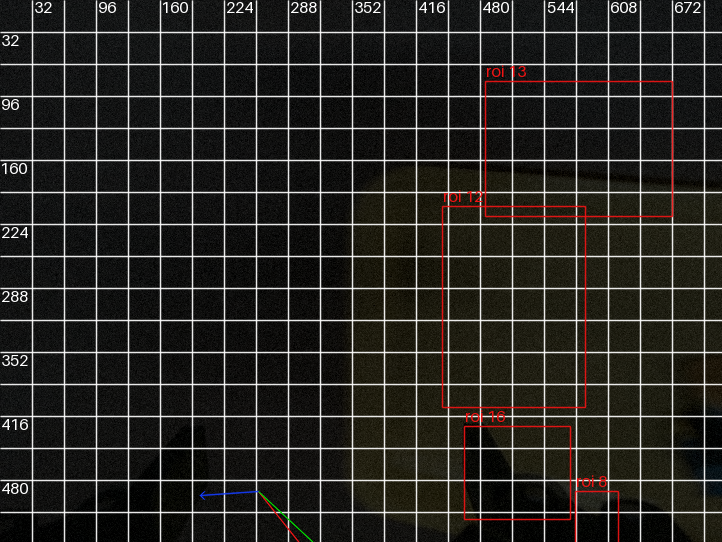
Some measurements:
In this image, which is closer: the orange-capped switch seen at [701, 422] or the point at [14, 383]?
the orange-capped switch seen at [701, 422]
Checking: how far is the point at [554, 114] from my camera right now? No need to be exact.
around 0.21 m
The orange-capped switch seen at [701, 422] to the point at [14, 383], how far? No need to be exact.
around 0.55 m
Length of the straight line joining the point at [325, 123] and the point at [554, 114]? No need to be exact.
around 0.12 m
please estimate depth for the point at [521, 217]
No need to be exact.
around 0.24 m
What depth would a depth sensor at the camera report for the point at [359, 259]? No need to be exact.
around 0.25 m
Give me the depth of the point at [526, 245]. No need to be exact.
around 0.24 m
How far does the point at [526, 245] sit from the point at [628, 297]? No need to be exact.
around 0.06 m
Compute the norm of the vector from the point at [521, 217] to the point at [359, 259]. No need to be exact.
around 0.09 m
